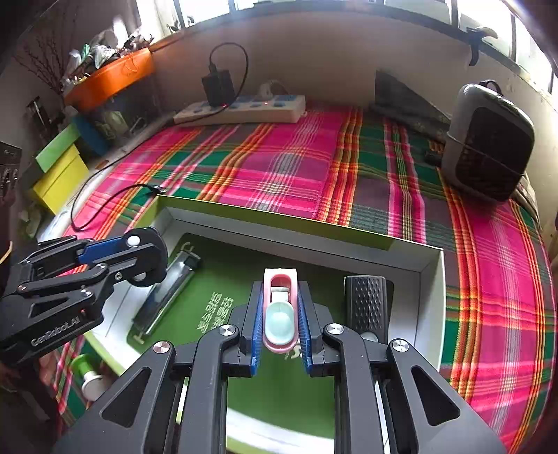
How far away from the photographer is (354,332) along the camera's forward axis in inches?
2.99

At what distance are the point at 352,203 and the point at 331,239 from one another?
6.9 cm

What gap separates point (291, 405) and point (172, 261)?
15.1cm

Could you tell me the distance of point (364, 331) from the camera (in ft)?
0.342

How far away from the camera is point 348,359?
0.201ft

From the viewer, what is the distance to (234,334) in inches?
3.00

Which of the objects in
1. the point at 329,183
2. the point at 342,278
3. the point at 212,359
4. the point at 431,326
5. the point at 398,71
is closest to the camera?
the point at 212,359

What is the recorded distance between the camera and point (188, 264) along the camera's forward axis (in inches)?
6.30

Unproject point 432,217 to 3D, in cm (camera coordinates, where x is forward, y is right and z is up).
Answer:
(17.3, 15.5, 1.7)

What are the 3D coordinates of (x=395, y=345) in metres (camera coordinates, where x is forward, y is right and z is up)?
(0.065, 0.045, -0.042)

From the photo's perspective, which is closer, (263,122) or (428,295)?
(428,295)

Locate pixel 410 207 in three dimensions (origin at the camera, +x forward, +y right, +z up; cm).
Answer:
(18.2, 13.1, 2.7)

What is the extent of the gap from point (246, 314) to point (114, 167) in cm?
43.7

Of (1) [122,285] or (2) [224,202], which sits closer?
(1) [122,285]

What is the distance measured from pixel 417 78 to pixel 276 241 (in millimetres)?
370

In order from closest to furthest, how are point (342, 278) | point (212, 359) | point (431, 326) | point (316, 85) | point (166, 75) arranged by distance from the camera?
point (212, 359), point (431, 326), point (342, 278), point (316, 85), point (166, 75)

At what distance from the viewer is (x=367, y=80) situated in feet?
0.936

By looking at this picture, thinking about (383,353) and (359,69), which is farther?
(359,69)

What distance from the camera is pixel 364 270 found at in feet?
0.486

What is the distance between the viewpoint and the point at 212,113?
0.325 meters

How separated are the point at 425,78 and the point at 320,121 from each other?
0.220 metres

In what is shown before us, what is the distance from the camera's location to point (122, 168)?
315 millimetres

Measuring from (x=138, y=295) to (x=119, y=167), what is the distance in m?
0.308
